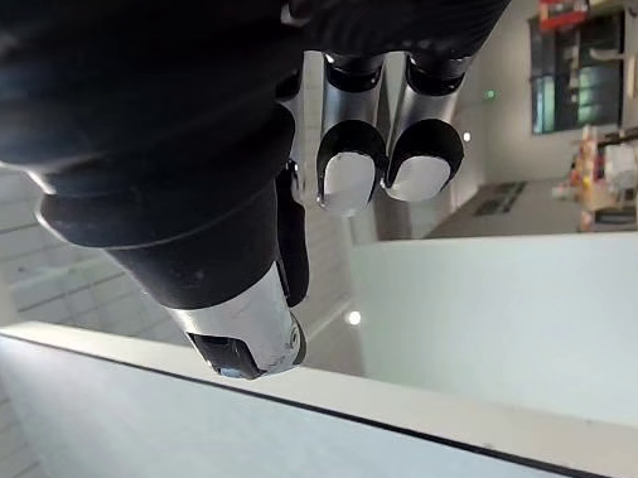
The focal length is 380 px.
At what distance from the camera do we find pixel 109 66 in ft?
0.136

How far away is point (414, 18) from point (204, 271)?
0.061 metres

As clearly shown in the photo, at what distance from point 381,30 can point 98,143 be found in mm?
56

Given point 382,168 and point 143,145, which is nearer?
point 143,145

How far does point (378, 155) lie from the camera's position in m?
0.132

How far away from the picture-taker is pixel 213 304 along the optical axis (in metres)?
0.071

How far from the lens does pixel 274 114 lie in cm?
6.6

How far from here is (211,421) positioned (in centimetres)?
90.1

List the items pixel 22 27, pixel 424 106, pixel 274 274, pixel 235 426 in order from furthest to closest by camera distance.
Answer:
pixel 235 426 > pixel 424 106 > pixel 274 274 > pixel 22 27

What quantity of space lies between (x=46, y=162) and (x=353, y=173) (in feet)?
0.314

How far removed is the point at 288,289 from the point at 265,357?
0.027 meters

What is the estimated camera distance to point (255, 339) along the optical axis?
0.084 metres

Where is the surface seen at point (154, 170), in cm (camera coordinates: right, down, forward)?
(-2.2, -0.9, 5.1)

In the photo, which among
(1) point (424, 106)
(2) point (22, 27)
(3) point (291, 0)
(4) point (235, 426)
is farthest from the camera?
(4) point (235, 426)

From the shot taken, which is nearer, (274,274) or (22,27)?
(22,27)

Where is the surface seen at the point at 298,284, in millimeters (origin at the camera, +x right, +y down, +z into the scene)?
(-7, 15, 126)

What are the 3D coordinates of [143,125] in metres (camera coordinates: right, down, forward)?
(-0.022, -0.014, 0.046)

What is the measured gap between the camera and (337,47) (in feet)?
0.249

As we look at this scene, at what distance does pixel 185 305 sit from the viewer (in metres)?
0.069

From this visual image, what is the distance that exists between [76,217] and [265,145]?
0.097 ft

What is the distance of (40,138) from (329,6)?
48 millimetres

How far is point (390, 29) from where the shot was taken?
75mm

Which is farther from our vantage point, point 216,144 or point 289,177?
point 289,177
